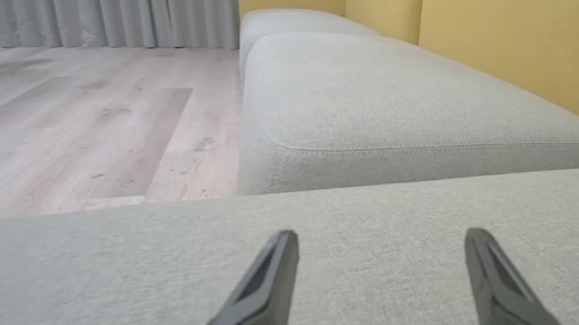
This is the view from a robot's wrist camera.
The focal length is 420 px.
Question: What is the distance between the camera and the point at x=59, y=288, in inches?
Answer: ~8.5 inches

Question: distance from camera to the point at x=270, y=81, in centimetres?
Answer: ~83.4 centimetres

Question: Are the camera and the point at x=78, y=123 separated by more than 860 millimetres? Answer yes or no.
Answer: yes

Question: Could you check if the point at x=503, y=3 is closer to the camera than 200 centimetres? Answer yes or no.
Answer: yes

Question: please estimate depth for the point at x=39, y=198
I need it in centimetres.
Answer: ~117.6 centimetres

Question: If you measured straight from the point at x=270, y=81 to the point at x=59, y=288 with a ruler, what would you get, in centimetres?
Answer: ~65.8 centimetres

